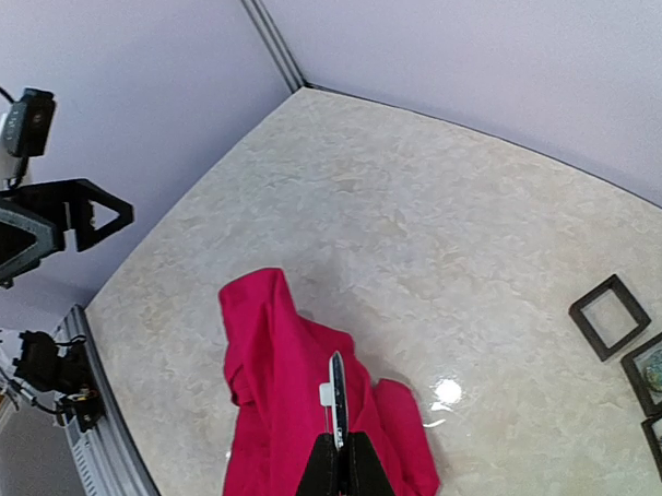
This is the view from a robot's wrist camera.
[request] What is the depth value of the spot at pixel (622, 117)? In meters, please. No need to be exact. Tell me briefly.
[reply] That's 0.33 m.
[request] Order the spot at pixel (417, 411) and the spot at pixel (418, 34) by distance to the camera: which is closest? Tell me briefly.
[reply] Pretty sure it's the spot at pixel (417, 411).
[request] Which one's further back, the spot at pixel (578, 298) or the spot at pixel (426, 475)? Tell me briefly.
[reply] Looks like the spot at pixel (578, 298).
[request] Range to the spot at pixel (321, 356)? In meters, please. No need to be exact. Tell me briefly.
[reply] Roughly 0.35 m.
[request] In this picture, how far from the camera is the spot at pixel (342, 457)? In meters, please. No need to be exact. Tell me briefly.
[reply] Estimated at 0.08 m.
